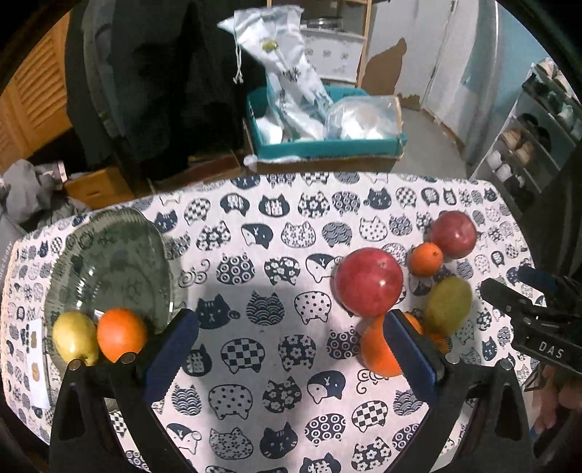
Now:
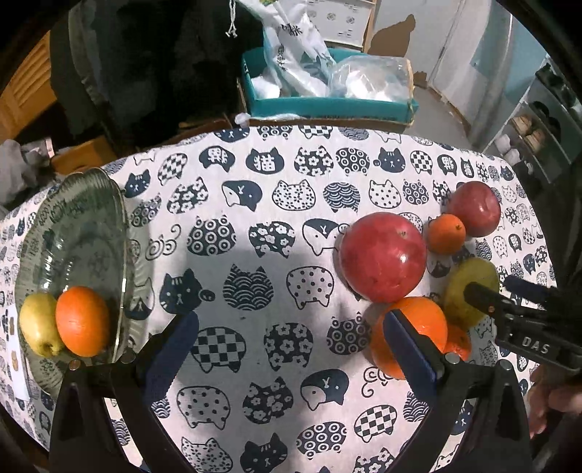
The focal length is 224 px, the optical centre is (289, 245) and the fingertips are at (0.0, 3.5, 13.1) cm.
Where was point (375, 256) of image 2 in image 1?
[362, 282]
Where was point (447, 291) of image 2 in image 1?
[428, 306]
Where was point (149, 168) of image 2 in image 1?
[175, 209]
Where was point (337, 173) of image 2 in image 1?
[333, 214]
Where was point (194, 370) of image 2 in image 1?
[224, 372]
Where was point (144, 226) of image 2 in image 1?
[176, 260]
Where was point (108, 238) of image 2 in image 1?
[140, 267]
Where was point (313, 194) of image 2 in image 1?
[313, 233]
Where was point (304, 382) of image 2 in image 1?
[309, 381]
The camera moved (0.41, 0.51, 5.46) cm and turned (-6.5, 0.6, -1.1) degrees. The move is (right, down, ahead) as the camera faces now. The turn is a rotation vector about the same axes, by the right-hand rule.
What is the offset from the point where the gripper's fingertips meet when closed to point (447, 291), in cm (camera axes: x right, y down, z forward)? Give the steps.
Same point in image 1: (428, 306)
Lens distortion: too large to triangulate
Depth ~ 17.1 cm
Right of the camera ~ 15.1 cm
Down from the camera ~ 4.3 cm
Offset = (right, down, depth) - fingertips = (15.1, 4.3, 17.1) - (0.0, 3.5, 13.1) = (15.1, 0.8, 4.0) cm
Between the fingers? no
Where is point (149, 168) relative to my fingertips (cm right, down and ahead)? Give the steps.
Same point in image 1: (175, 209)
Lens distortion: too large to triangulate
Depth ~ 20.7 cm
Right of the camera ~ -15.9 cm
Down from the camera ~ -8.8 cm
Offset = (right, down, depth) - fingertips = (-15.9, -8.8, 20.7) - (0.0, 3.5, 13.1) = (-15.9, -12.3, 7.6) cm
Between the fingers? no
